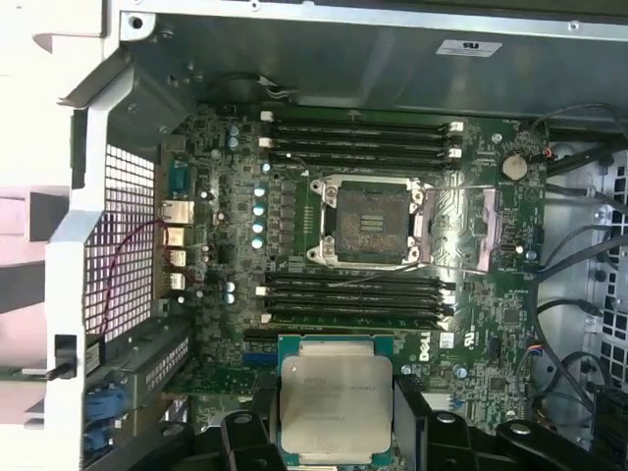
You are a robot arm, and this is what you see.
larger camera distance the open socket at pixel (372, 221) or the held cpu at pixel (336, 402) = open socket
viewer distance to the spot at (7, 238) (centimetres) = 32.2
depth to the spot at (65, 174) (centimetres) = 32.6
the open socket at pixel (372, 221) → the held cpu at pixel (336, 402) length (centimetres) = 19.3
the spot at (145, 44) z-depth (centimetres) = 18.3
depth to the spot at (472, 39) (centimetres) = 19.7
depth at the spot at (29, 146) (centimetres) = 32.5
